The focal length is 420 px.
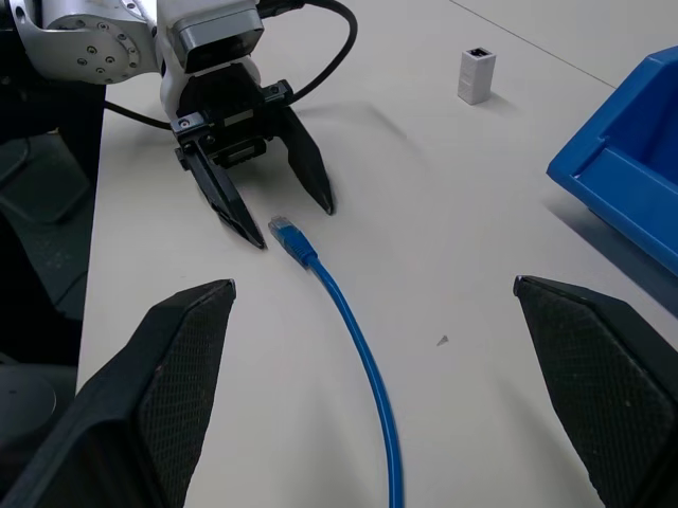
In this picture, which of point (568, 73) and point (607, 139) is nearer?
point (607, 139)

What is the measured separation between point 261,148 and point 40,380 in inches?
9.93

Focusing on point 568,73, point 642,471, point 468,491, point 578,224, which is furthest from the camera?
point 568,73

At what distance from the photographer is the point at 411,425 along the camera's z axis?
170mm

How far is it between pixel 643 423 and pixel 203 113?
0.790 feet

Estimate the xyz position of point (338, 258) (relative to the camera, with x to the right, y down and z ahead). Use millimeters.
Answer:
(3, 2, 229)

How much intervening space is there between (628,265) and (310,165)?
17.7 centimetres

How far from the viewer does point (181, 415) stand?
0.227 ft

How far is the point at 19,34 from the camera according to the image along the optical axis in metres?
0.25

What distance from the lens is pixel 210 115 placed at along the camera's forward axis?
9.31 inches

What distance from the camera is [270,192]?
271mm

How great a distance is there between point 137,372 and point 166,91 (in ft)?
0.76

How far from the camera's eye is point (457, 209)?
24.6cm

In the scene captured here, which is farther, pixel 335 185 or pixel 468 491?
pixel 335 185

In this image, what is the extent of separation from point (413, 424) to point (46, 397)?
0.29 meters

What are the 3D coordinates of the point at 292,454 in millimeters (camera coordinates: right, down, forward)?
(-16, 80, 166)

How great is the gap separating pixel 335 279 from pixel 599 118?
151 millimetres

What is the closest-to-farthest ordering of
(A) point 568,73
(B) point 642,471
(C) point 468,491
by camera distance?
(B) point 642,471, (C) point 468,491, (A) point 568,73

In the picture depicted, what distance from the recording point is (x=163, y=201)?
276 mm

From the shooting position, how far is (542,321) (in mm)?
90

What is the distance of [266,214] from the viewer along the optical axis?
257 mm

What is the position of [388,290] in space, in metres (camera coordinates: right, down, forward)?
(0.028, 0.018, 0.213)
